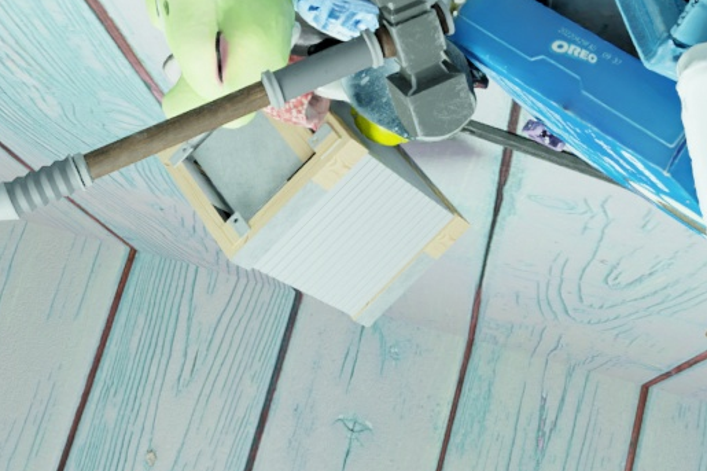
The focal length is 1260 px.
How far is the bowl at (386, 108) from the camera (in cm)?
97.2
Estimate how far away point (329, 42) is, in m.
1.032
